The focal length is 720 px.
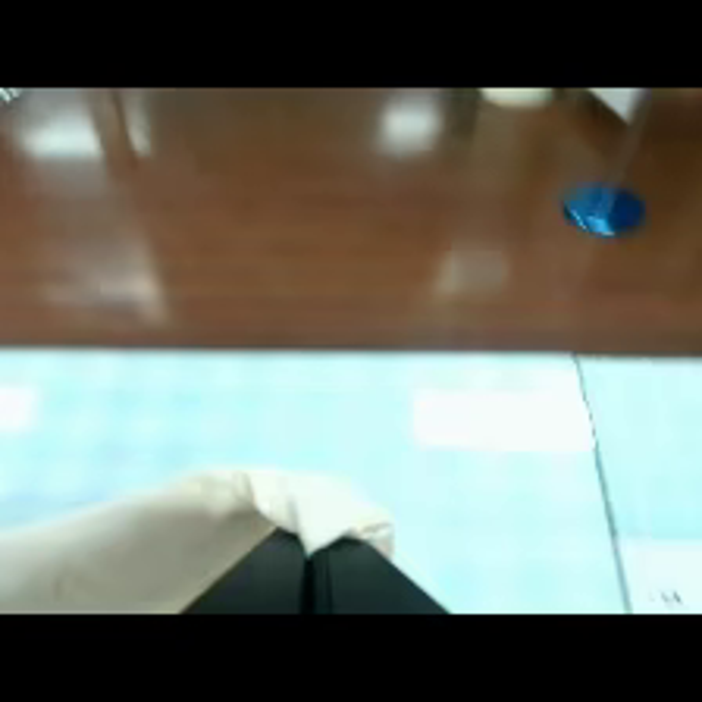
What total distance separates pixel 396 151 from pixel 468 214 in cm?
18.6

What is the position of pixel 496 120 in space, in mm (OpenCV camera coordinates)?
(325, -457, 1215)

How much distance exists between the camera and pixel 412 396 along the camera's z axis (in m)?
0.861

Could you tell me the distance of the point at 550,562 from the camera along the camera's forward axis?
2.380 ft

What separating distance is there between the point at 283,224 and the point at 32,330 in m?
0.385

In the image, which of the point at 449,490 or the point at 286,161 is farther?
the point at 286,161

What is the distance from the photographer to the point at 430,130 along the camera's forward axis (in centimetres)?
120.4

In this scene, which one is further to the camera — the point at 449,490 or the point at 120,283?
the point at 120,283

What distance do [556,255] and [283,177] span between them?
431 mm

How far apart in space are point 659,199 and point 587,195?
106 millimetres

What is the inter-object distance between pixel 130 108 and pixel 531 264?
739mm

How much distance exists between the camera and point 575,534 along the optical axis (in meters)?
0.744

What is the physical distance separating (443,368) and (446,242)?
23.5 cm

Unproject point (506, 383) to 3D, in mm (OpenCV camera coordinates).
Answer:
(245, -9, 871)

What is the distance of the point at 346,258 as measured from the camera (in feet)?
3.328

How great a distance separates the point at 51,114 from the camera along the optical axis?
1.244 meters

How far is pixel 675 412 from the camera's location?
0.839 metres

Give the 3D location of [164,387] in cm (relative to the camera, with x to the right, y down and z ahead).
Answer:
(-16.9, -0.5, 87.1)

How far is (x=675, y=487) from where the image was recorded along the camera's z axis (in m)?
0.777

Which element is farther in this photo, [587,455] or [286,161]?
[286,161]

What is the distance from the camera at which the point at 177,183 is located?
112.1 centimetres
